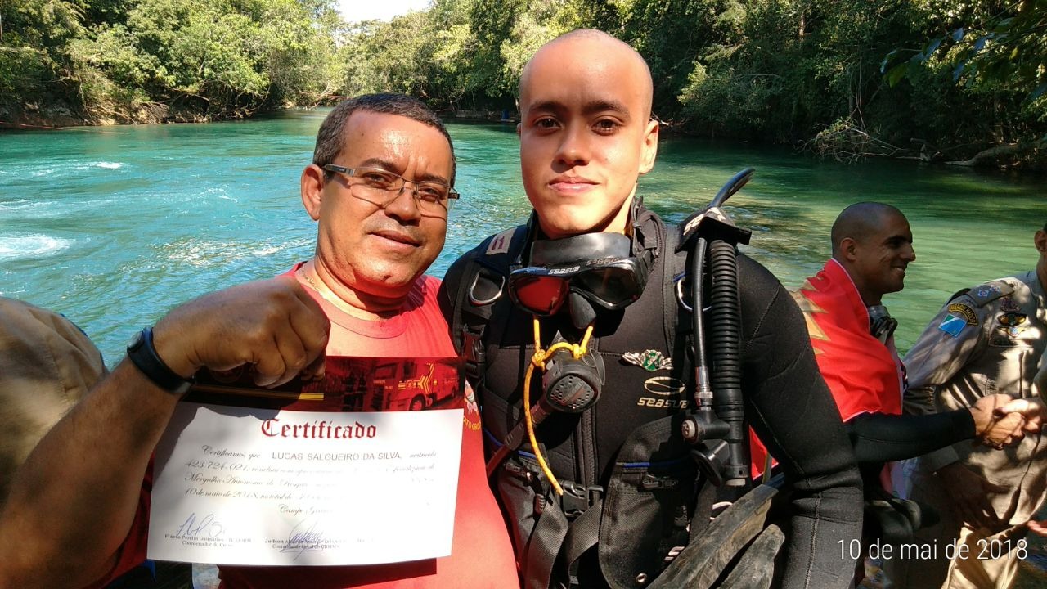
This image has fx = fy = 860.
Could you check which is nearer to the camera, the printed certificate at pixel (311, 468) or the buoyancy control vest? the printed certificate
Camera distance of the scuba diving mask at pixel (579, 276) in mm? ~968 mm
Width of the black wristband greater than 40 mm? Yes or no? no
I'd like the real length of the scuba diving mask at pixel (579, 276), please. Measure in mm. ~158 mm
Length of the black wristband in mm? ~63 mm
The black wristband is how far from the camera in mm? ~735 mm
